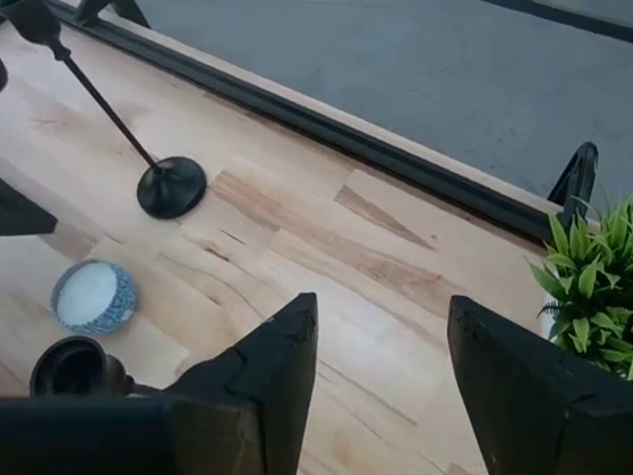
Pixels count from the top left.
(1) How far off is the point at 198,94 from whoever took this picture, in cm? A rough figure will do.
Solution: 48 cm
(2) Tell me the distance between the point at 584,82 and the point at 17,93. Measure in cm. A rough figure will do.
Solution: 158 cm
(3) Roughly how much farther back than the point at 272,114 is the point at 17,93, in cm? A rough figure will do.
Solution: 9 cm
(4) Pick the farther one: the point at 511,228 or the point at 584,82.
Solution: the point at 584,82
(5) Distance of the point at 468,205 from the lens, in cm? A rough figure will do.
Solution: 36 cm
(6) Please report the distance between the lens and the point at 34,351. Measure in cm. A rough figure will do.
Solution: 38 cm
